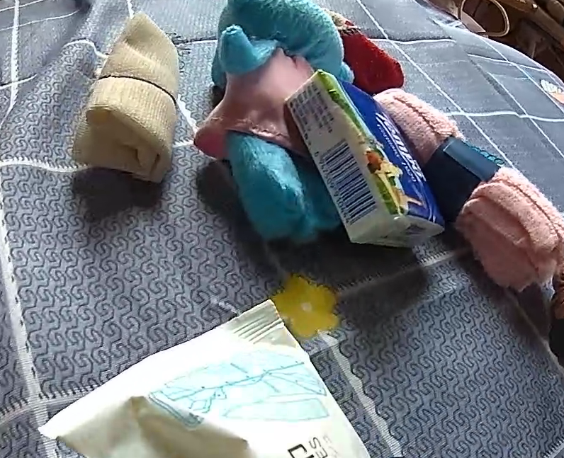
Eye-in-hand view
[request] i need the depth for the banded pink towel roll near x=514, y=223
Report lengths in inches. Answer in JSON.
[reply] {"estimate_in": 7.3}
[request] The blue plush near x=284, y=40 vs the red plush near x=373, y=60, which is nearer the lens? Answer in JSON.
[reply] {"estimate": "blue plush"}
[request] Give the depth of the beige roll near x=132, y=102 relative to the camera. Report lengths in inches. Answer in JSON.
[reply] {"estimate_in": 6.9}
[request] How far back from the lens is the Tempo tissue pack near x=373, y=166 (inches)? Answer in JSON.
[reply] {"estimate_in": 6.3}
